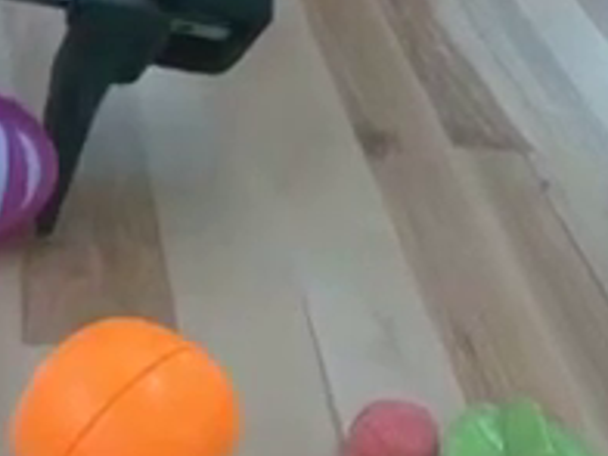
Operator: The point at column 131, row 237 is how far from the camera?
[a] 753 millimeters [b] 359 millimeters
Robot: b
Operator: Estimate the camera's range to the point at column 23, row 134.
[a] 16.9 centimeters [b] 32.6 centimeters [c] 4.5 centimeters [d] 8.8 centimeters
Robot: b
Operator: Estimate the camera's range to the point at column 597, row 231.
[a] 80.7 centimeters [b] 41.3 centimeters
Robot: b
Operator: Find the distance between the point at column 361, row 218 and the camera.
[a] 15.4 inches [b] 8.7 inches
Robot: a
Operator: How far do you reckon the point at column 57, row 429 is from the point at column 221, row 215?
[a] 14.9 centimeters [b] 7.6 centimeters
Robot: a
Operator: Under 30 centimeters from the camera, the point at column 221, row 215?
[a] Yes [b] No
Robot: b
